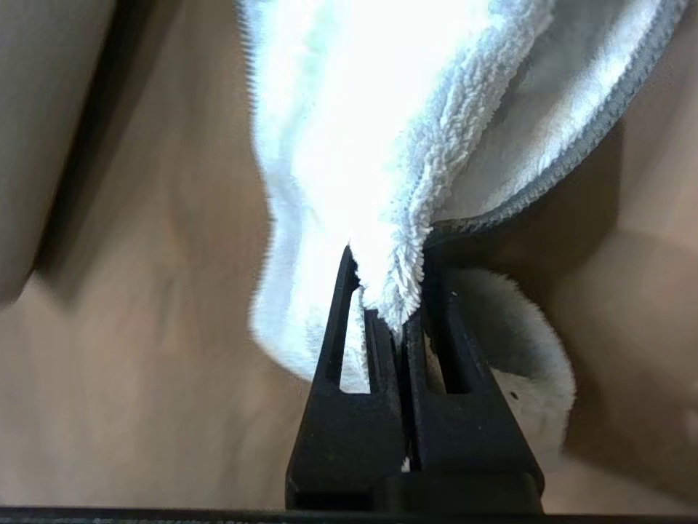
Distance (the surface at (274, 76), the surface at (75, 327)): 37.5 centimetres
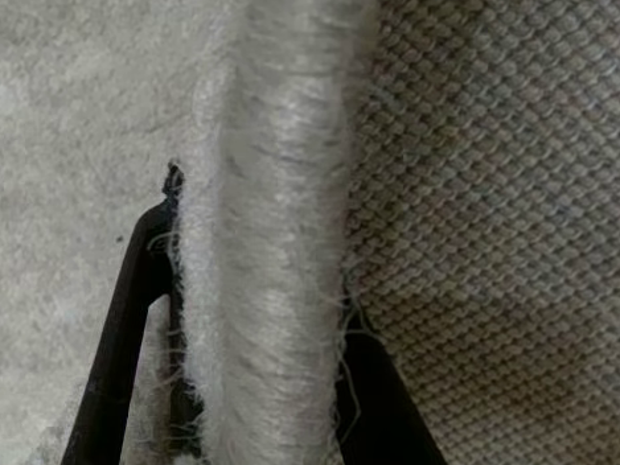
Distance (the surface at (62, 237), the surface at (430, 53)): 18.5 centimetres
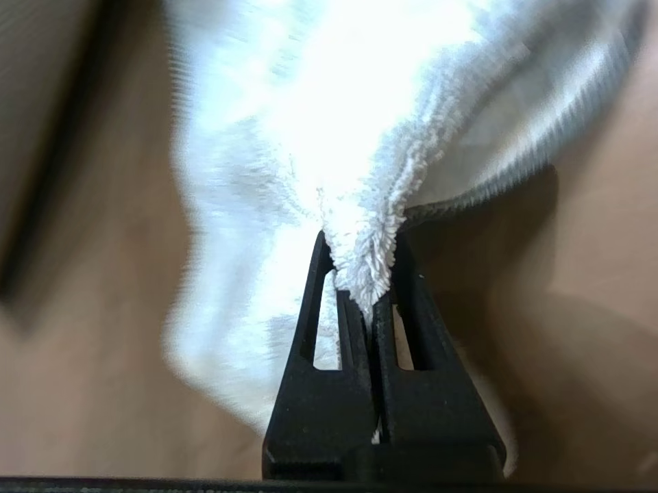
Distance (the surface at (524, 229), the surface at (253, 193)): 10.7 centimetres
